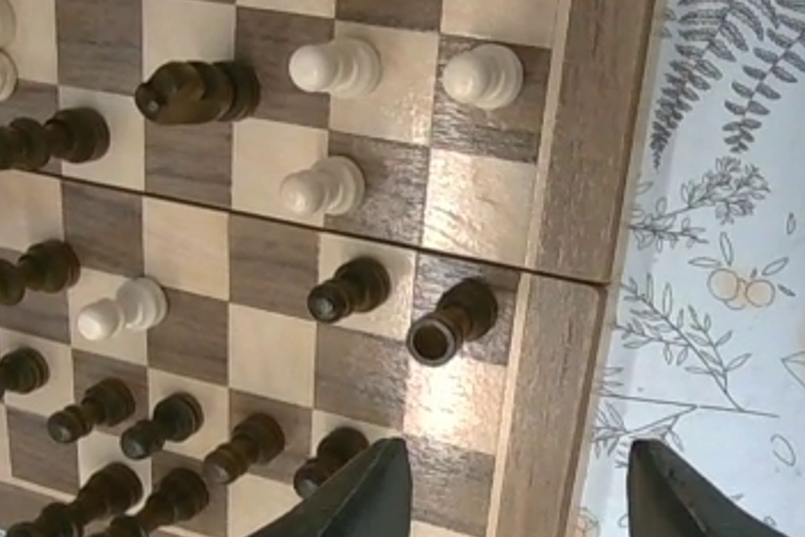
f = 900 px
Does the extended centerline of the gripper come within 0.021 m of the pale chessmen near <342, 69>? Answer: No.
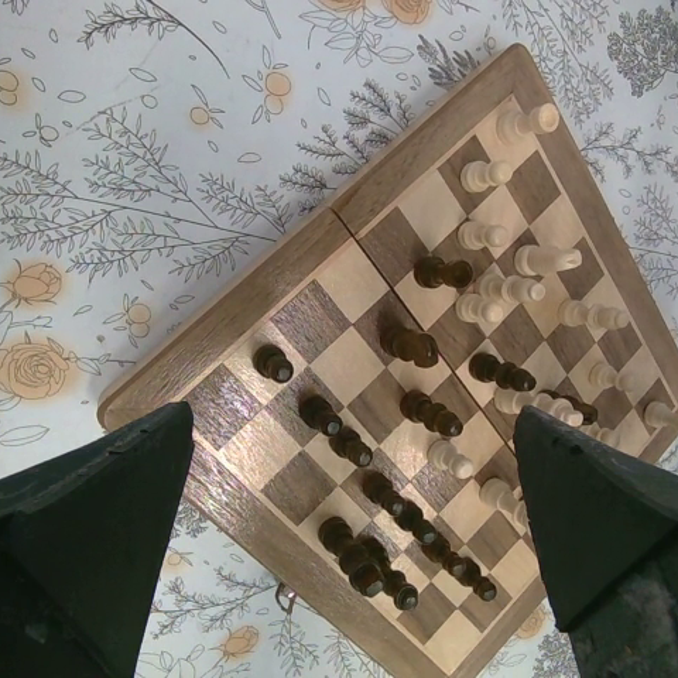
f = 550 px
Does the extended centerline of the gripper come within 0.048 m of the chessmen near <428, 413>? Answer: No.
